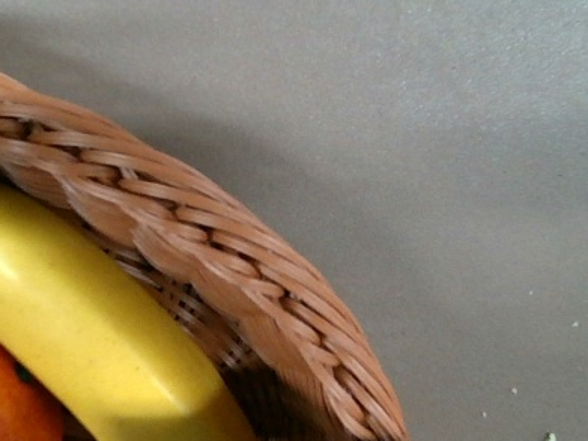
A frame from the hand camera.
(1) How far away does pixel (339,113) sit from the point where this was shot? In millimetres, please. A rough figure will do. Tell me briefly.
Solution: It's about 194 mm away.
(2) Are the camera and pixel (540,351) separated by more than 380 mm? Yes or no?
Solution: No.
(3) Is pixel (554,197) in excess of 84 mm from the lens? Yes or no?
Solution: Yes.
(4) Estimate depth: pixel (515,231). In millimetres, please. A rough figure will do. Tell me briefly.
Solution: Somewhere near 204 mm.
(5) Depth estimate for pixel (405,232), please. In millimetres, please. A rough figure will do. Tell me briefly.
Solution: The camera is 203 mm from pixel (405,232).
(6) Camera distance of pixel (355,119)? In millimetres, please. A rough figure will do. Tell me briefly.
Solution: Roughly 195 mm from the viewpoint.
